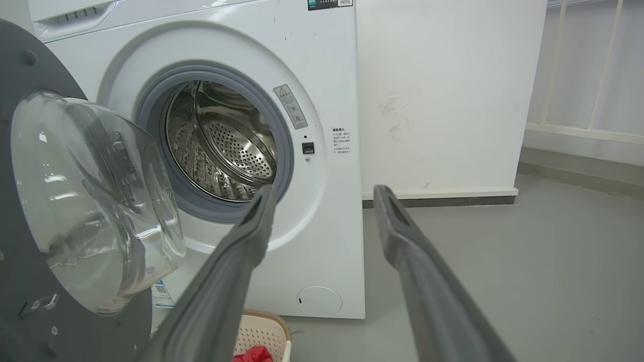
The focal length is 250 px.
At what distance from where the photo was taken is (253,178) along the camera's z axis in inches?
36.79

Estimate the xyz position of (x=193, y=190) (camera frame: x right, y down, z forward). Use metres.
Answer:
(-0.310, 0.029, 0.619)

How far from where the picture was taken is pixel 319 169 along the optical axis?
49.2cm

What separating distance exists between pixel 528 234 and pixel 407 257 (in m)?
1.12

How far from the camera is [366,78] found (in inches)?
36.36

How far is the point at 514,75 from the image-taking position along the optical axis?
2.900 feet

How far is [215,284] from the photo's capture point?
6.8 cm

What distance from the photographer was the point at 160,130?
0.56m

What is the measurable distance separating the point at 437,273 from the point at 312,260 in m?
0.53

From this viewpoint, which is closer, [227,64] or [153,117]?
[227,64]

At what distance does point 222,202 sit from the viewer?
1.997 feet

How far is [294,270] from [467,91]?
0.89 metres

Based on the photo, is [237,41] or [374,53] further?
[374,53]

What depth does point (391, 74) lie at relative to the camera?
92.6 cm

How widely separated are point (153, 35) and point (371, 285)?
800 mm

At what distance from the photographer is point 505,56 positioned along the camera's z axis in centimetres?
86.4

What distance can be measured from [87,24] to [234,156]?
546 mm

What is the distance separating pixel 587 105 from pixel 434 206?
0.97 metres

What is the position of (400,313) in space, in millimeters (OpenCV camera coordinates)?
(223, 369, 668)

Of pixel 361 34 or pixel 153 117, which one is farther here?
pixel 361 34

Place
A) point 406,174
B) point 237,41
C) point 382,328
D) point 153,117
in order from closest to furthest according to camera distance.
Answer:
1. point 237,41
2. point 153,117
3. point 382,328
4. point 406,174

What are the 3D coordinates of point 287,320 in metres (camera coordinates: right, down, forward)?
(-0.086, 0.392, 0.680)

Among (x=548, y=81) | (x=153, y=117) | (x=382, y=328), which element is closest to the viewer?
(x=153, y=117)
